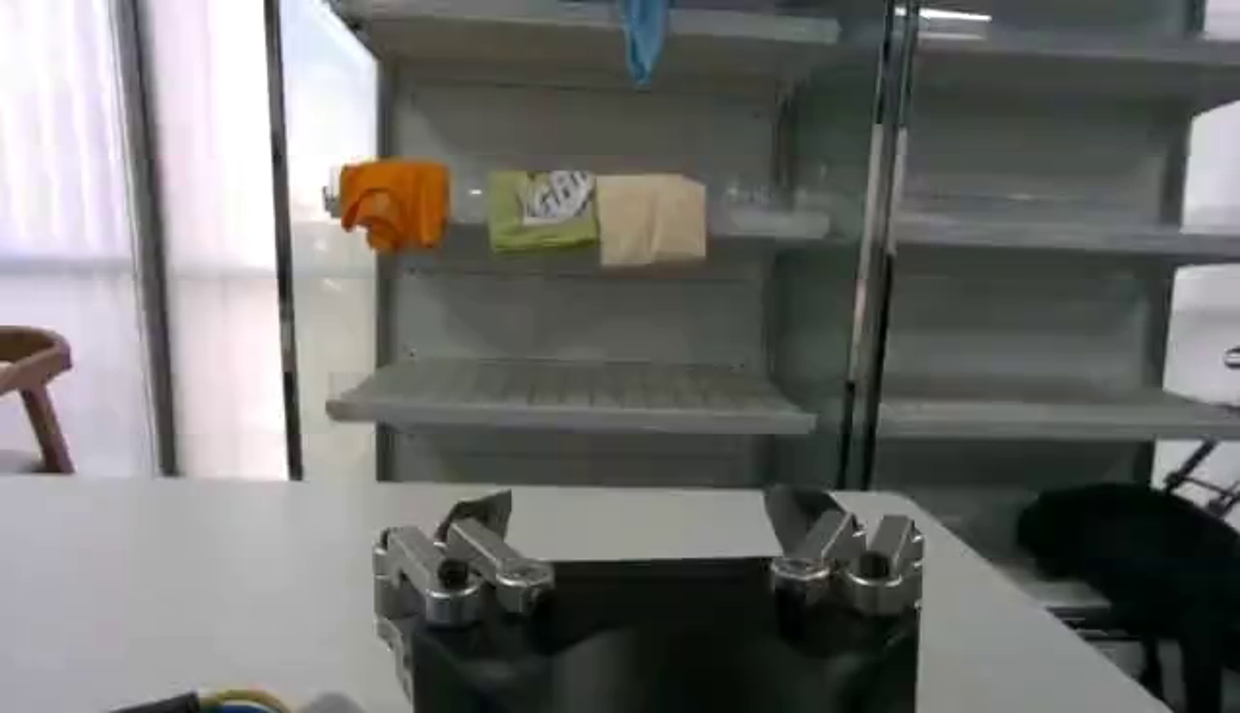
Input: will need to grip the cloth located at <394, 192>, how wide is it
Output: 18.3cm
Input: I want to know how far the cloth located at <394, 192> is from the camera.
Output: 109.6cm
